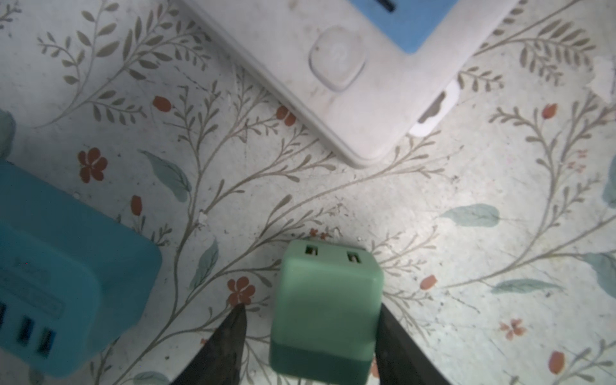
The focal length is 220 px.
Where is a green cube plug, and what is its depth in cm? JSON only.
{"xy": [326, 306], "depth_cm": 8.1}
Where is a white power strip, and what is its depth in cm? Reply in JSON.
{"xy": [350, 83], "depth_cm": 6.9}
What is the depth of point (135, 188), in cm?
10.9
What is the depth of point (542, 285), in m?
0.100
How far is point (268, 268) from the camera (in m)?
0.109
